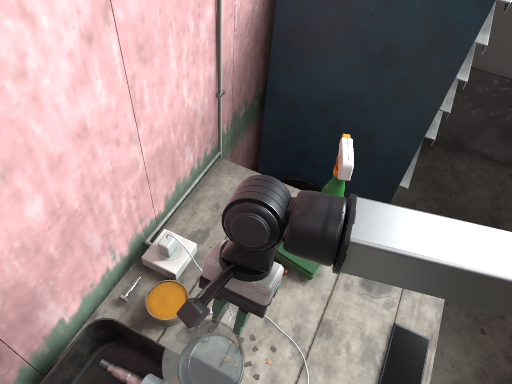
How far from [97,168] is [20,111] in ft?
0.579

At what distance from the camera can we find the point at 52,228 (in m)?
0.574

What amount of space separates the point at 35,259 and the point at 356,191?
3.176ft

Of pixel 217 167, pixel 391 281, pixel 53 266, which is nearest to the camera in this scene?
pixel 391 281

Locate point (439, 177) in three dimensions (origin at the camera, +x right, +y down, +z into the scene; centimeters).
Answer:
(82.8, -6.5, 177.7)

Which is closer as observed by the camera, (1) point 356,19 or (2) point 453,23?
(2) point 453,23

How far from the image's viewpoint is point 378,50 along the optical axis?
939 mm

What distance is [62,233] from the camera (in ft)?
1.963

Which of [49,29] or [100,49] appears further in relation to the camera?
[100,49]

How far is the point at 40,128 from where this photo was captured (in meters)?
0.484

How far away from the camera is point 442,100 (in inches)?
37.46

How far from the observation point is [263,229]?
1.384ft

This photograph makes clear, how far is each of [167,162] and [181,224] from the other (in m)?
0.164

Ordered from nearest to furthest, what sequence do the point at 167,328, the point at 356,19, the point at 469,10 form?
the point at 167,328, the point at 469,10, the point at 356,19

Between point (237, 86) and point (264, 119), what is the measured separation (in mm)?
257

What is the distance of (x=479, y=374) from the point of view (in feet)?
4.022

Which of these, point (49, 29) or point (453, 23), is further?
point (453, 23)

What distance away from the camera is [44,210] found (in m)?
0.545

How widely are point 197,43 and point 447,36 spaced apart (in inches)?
21.19

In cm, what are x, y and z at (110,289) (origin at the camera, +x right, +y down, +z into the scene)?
(-29.7, 19.9, 80.3)

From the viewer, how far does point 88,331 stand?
2.213ft

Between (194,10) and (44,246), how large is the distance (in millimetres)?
463

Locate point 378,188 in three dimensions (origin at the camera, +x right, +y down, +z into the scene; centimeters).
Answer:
(38.3, -1.1, 123.1)
